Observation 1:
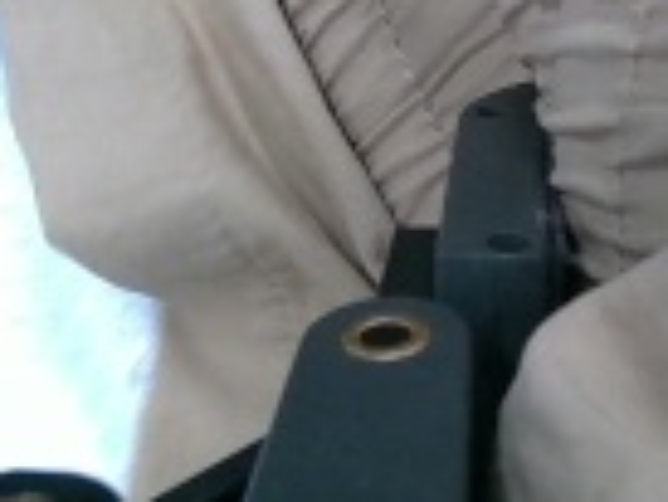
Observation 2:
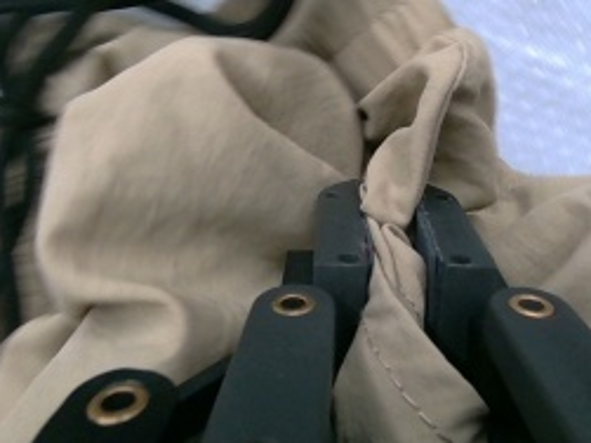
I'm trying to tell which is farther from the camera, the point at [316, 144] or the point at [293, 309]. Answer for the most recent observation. The point at [316, 144], it's more distant.
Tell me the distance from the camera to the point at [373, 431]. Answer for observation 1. Looks like 6.8 centimeters.
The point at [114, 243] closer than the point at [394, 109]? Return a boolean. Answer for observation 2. True
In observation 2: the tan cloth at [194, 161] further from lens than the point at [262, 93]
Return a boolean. False
